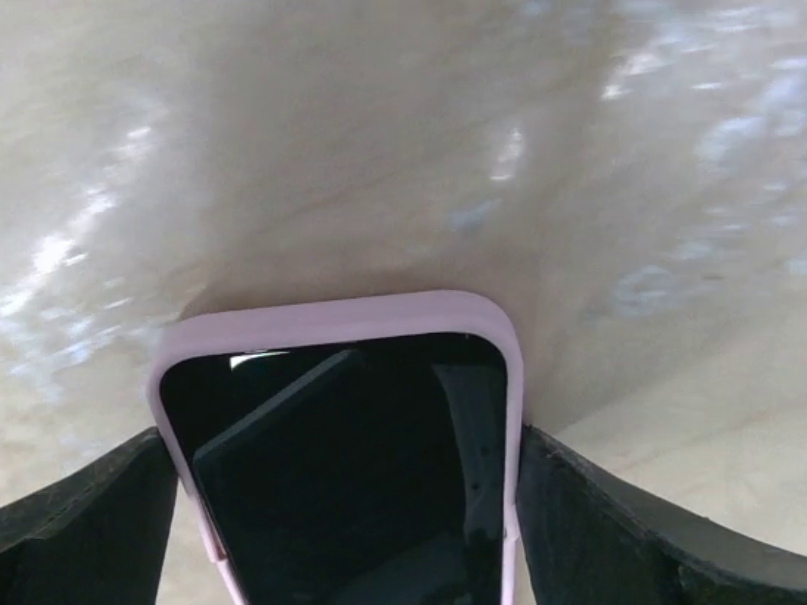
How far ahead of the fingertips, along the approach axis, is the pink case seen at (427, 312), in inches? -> around 0.3 in
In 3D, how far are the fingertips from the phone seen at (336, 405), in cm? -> around 2.4 cm
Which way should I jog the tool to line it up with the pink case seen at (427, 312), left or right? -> right
